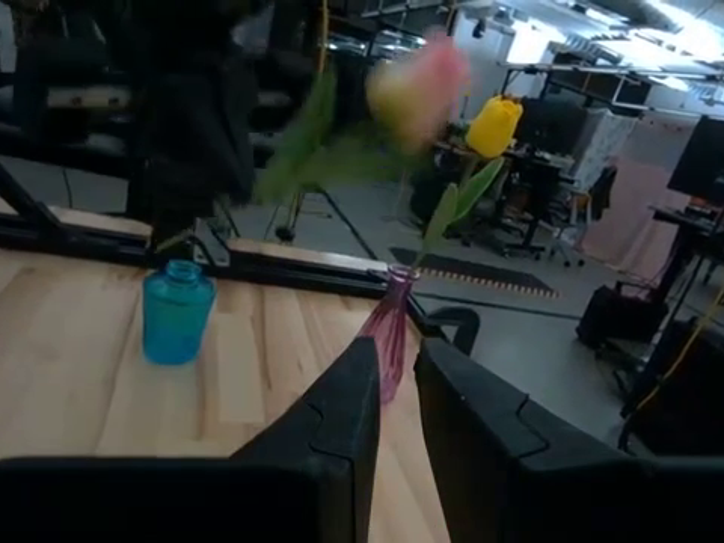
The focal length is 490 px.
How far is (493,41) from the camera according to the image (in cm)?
539.1

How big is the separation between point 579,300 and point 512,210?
1.310m

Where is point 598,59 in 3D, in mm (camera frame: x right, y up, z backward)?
(2557, 2298, -5304)

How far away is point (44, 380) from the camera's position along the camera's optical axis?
41.3cm

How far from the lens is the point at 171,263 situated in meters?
0.478

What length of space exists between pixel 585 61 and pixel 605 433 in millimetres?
4546

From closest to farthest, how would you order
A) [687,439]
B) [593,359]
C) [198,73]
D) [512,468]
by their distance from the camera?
[512,468] → [198,73] → [687,439] → [593,359]

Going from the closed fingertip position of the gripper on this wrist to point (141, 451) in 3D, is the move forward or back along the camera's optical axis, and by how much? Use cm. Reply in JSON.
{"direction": "forward", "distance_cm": 26.4}

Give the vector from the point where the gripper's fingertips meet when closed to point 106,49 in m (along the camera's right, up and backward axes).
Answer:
(-0.153, 0.144, -0.162)

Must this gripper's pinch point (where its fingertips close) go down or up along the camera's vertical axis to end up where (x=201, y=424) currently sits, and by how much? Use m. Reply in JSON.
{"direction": "down", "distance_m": 0.113}

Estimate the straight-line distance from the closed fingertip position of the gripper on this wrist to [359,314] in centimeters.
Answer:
60.7

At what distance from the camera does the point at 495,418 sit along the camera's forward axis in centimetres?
6.8

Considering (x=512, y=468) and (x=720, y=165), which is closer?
(x=512, y=468)

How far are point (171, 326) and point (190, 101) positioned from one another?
255mm

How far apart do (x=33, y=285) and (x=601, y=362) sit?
3.072 metres

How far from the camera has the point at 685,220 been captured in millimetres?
2631

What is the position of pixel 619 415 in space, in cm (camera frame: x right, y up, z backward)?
(126.8, -71.1, -241.1)

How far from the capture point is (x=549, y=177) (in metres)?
4.772

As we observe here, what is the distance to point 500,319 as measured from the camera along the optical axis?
316.8cm

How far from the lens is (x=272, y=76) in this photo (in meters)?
0.349

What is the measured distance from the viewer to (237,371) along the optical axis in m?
0.504

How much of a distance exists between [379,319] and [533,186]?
4737 mm

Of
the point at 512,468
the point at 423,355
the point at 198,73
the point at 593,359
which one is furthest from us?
the point at 593,359

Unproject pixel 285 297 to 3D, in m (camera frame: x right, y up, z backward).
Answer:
(-0.109, -0.038, -0.695)

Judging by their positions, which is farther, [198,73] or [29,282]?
[29,282]

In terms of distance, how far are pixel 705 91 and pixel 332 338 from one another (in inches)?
234.20

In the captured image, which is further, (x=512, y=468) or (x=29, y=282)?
(x=29, y=282)
